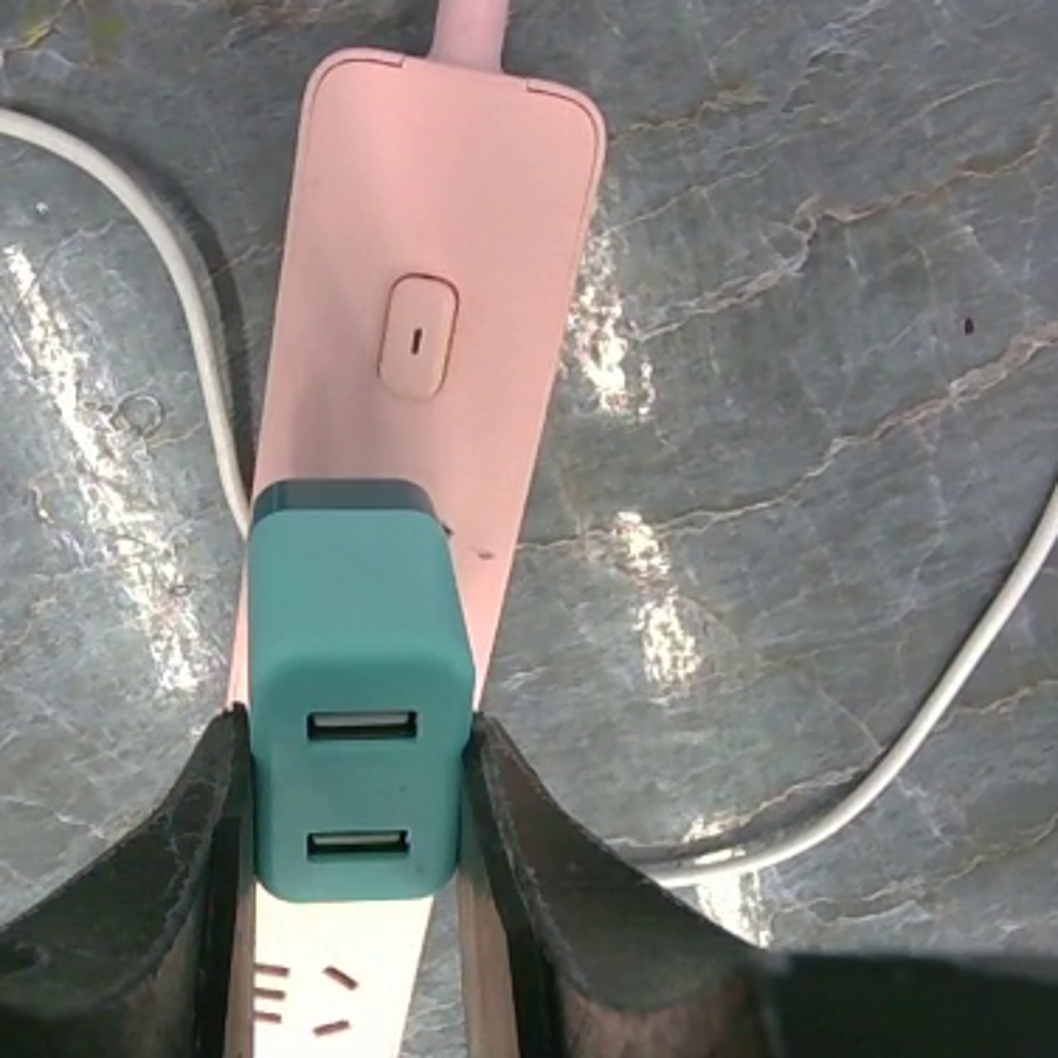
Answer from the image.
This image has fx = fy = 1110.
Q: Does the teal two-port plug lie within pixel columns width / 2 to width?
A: no
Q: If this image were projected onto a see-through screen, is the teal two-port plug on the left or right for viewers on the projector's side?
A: left
